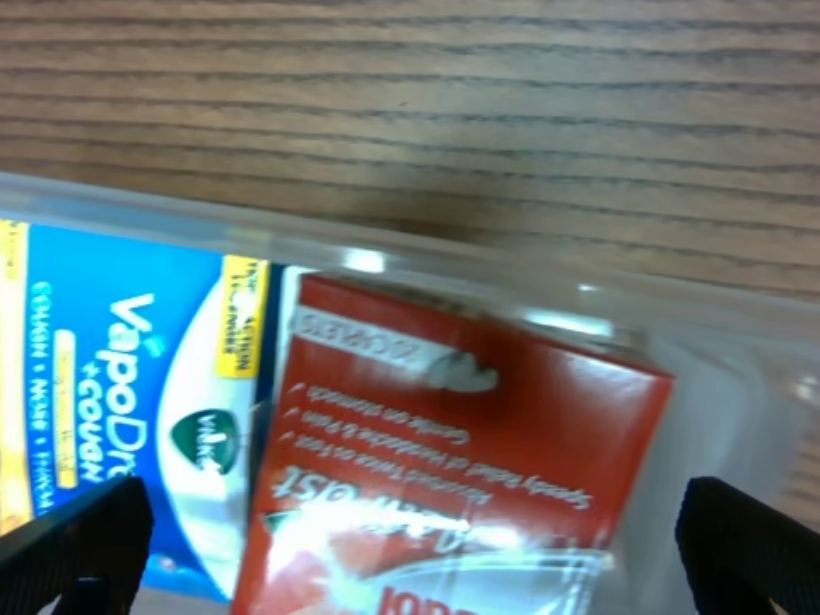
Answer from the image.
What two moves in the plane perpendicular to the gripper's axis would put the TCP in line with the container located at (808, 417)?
Right: 0.122 metres / down: 0.029 metres
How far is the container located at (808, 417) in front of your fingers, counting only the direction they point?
0.067 metres
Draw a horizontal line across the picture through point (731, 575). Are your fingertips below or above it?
Above
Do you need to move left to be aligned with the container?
No
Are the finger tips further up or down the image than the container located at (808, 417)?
Down
